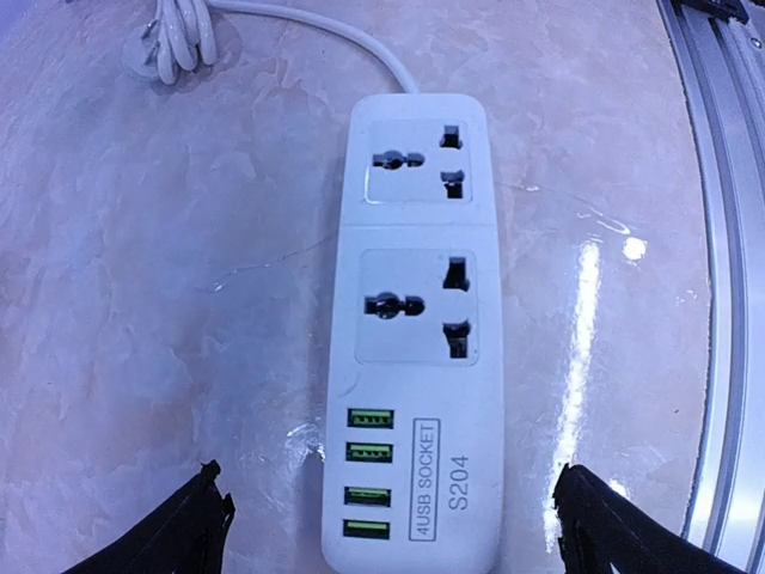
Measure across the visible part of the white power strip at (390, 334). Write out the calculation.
Actual span ≈ 4.7 cm
Edge pixels: (331, 334), (501, 334)
Span in pixels = 501 − 331 = 170 px
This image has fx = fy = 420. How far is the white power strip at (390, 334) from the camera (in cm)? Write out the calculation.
Depth = focal length × actual span ÷ span in pixels = 420 × 4.7 ÷ 170 = 11.6 cm
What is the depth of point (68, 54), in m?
0.25
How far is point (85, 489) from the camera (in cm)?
13.8
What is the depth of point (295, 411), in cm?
14.2
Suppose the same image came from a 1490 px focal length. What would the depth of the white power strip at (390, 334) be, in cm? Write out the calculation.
Depth = focal length × actual span ÷ span in pixels = 1490 × 4.7 ÷ 170 = 41.2 cm
